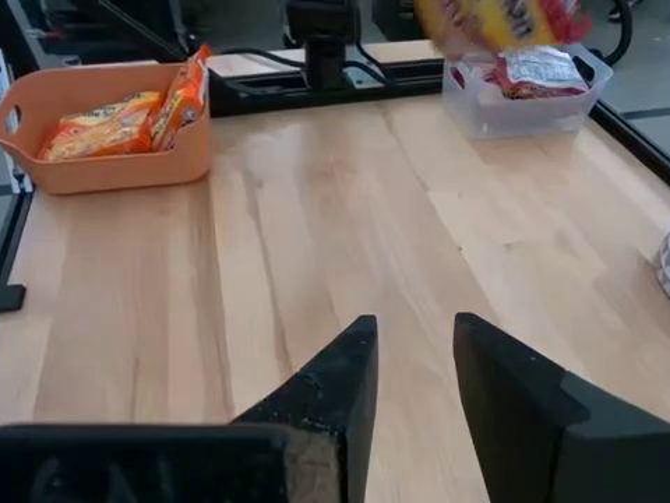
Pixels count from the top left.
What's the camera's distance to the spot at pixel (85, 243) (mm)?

I'd say 455 mm.

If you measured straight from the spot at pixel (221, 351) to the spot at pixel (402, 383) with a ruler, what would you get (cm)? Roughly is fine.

Looks like 15 cm.

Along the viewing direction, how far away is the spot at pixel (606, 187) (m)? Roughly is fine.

Around 0.52 m.

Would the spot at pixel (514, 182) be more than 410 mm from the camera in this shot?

Yes

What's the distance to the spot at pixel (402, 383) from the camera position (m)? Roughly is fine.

Maybe 0.35 m.

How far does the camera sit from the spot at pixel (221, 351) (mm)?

That's 373 mm.

